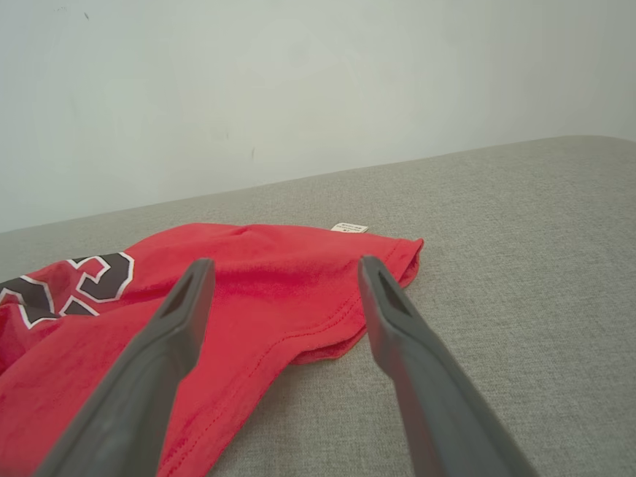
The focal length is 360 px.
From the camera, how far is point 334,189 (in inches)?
15.93

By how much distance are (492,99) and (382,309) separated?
596 mm

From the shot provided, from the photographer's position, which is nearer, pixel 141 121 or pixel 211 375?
pixel 211 375

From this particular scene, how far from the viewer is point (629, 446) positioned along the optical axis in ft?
0.470

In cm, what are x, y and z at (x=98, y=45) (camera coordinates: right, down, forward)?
(-33.3, -29.4, 53.6)

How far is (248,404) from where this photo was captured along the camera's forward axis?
16.9cm

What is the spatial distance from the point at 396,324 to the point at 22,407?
21.4cm

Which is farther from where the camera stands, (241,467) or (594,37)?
(594,37)

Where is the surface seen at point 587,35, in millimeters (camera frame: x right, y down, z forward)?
(389, -293, 533)

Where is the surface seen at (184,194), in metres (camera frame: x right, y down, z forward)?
(-0.243, -0.080, 0.648)

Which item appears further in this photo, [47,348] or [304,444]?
[47,348]

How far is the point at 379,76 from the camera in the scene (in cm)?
56.1

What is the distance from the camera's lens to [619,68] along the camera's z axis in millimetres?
552

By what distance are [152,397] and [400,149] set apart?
1.961 feet

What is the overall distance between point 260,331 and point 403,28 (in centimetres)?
50.5

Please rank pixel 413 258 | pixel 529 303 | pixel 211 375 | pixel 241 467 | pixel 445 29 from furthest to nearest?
pixel 445 29 → pixel 413 258 → pixel 529 303 → pixel 211 375 → pixel 241 467

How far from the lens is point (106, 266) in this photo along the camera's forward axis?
0.240 metres

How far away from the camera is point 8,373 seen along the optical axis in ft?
0.613

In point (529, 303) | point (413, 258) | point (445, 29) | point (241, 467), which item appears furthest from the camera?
point (445, 29)

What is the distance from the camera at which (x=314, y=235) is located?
27.7 cm

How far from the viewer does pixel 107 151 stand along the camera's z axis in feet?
2.003

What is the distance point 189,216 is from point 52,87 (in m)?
0.392

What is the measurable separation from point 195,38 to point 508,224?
50.4 cm
